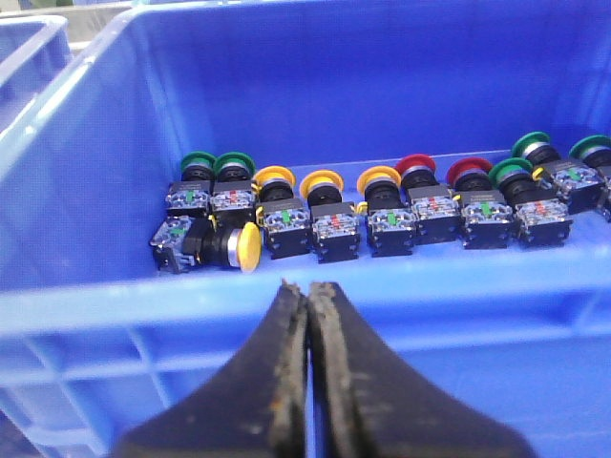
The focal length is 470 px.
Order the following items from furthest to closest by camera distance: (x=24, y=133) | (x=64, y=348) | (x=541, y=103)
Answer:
(x=541, y=103), (x=24, y=133), (x=64, y=348)

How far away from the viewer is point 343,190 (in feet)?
1.438

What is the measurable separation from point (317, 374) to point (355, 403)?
0.033 metres

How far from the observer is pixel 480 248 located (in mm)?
367

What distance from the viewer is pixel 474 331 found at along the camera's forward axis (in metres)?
0.153

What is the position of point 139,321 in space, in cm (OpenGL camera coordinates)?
(-4.5, -3.1, -12.7)

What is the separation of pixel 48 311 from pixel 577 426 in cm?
20.6

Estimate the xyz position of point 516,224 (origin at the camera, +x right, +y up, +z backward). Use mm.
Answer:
(161, -13, -360)

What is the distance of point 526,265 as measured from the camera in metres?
0.134

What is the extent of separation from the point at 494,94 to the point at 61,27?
0.367 metres

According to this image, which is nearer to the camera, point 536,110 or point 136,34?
point 136,34

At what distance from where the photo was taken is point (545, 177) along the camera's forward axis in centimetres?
39.4

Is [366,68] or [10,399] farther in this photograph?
[366,68]

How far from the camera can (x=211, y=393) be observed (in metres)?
0.072

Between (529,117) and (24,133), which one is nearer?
(24,133)

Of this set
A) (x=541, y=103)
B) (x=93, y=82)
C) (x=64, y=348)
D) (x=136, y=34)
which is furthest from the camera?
(x=541, y=103)

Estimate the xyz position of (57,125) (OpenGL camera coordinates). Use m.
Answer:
(-0.126, 0.042, -0.239)

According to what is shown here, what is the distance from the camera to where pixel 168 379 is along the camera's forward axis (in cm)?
15.7

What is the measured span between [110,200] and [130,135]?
0.064m

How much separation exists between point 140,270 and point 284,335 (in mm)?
259

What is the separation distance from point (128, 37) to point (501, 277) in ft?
1.053

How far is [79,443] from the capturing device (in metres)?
0.179

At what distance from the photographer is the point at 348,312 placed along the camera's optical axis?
0.104m
